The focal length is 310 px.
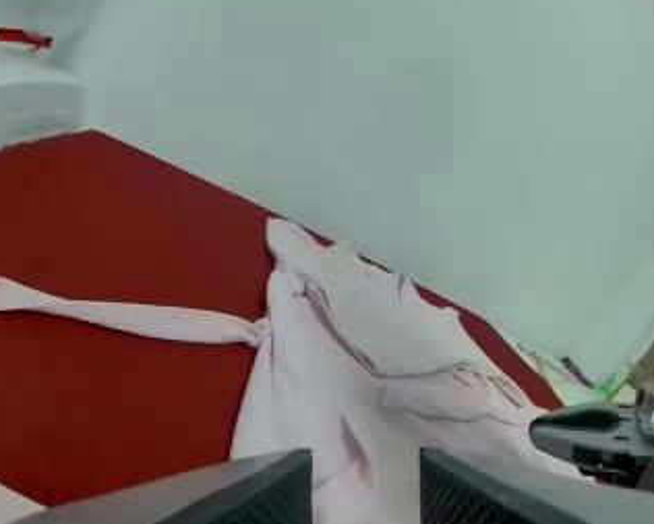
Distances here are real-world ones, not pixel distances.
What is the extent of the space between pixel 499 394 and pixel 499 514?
1.526 feet

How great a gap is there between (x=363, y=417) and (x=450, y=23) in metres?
0.780

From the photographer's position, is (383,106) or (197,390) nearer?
(197,390)

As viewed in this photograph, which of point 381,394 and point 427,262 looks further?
point 427,262

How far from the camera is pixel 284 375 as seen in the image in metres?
0.231

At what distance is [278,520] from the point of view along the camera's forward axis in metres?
0.083

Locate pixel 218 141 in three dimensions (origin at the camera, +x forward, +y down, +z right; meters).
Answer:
(0.616, -0.244, -0.220)

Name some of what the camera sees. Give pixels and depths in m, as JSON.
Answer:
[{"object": "garment", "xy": [357, 336], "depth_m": 0.346}]

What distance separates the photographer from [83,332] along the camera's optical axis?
0.182m

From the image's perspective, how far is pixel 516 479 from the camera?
0.064 metres

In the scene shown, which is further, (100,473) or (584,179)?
(584,179)

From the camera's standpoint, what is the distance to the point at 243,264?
0.397 meters

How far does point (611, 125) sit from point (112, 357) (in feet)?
4.185

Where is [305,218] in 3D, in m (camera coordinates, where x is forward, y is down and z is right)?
(0.715, -0.099, -0.050)

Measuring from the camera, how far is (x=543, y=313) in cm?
100.2

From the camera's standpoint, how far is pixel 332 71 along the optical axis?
1.964 ft

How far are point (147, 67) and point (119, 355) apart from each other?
592mm

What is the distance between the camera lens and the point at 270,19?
53.8 centimetres
